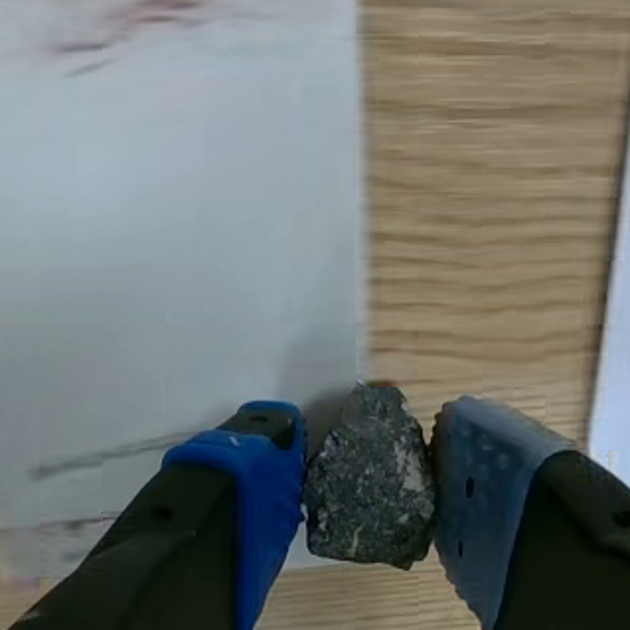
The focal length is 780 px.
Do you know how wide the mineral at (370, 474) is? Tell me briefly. I'd estimate 2.1 cm.
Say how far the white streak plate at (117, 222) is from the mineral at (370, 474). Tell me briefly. That's roughly 5.5 cm.
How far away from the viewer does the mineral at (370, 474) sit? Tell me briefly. It's roughly 12.7 cm from the lens.
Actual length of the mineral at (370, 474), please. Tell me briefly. Approximately 3.1 cm.
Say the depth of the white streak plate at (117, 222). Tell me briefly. Roughly 10.3 cm from the viewpoint.
